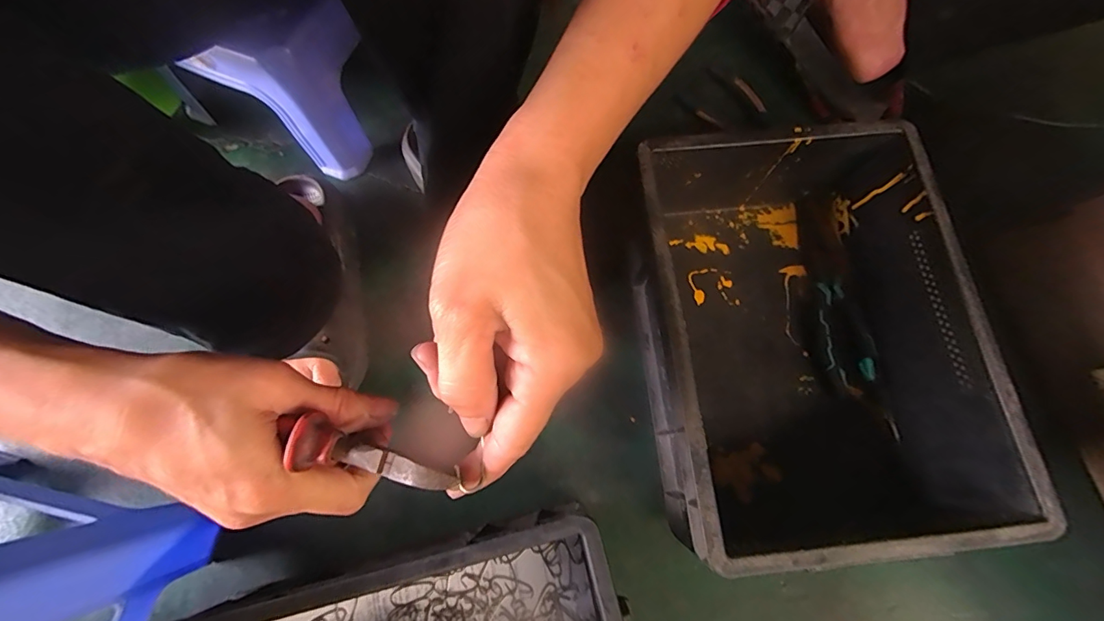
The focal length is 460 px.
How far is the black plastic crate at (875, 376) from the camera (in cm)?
41.5
